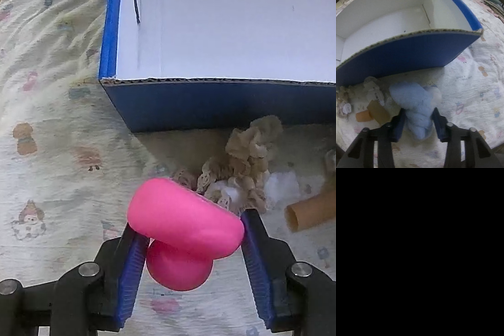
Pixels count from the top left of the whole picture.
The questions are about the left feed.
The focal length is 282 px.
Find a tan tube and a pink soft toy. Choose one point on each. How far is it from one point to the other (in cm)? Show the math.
Tan tube: at (312, 212), depth ≈ 20.9 cm
Pink soft toy: at (184, 223), depth ≈ 8.9 cm
Difference across the image ≈ 10.4 cm
Depth difference = 20.9 − 8.9 = 12.0 cm
Distance = √(difference across the image² + depth difference²) = √(10.4² + 12.0²) = 15.9 cm
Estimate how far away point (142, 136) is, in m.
0.226
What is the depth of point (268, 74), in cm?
25.4
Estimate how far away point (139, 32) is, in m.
0.256
